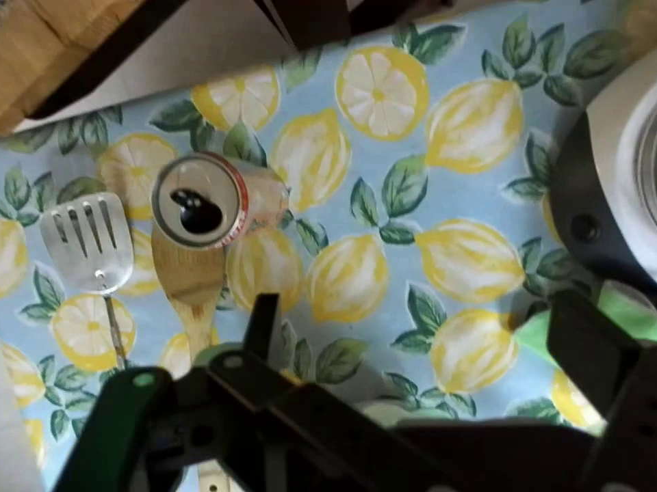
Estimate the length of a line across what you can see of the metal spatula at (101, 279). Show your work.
Actual span ≈ 12.8 cm
Edge pixels: (75, 199), (119, 332)
Apparent span = sqrt((119 - 75)^2 + (332 - 199)^2) = 140 px
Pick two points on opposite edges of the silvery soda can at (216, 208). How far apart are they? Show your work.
Actual span ≈ 5.5 cm
Edge pixels: (206, 248), (231, 158)
Apparent span = sqrt((231 - 206)^2 + (248 - 158)^2) = 93 px
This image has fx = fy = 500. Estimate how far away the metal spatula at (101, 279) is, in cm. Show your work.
Depth = focal length * actual span / apparent span = 500 * 12.8 / 140 = 45.7 cm
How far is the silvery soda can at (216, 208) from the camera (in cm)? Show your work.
Depth = focal length * actual span / apparent span = 500 * 5.5 / 93 = 29.6 cm
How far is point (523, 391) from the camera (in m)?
0.435
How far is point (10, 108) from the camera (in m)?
0.392
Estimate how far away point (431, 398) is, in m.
0.446
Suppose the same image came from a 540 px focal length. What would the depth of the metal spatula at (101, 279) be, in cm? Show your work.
Depth = focal length * actual span / apparent span = 540 * 12.8 / 140 = 49.4 cm
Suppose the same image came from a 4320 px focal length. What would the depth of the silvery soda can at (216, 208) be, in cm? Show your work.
Depth = focal length * actual span / apparent span = 4320 * 5.5 / 93 = 255.5 cm
